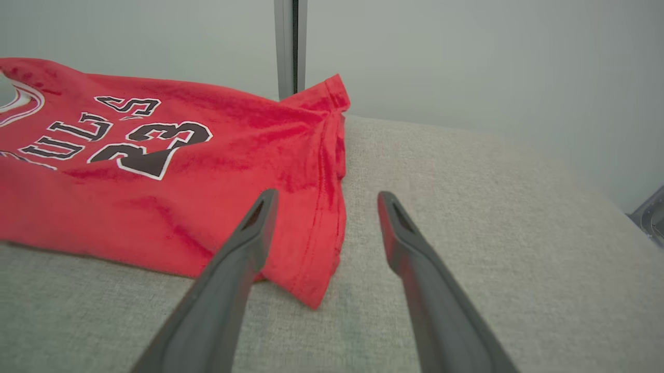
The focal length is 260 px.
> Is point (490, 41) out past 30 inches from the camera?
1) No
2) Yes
1
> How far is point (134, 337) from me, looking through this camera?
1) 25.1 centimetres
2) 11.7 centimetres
2
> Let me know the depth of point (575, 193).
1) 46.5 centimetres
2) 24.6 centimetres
2
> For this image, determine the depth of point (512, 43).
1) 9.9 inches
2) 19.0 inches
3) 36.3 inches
2
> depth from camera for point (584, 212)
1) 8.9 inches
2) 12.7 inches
1
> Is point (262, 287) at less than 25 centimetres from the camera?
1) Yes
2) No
1
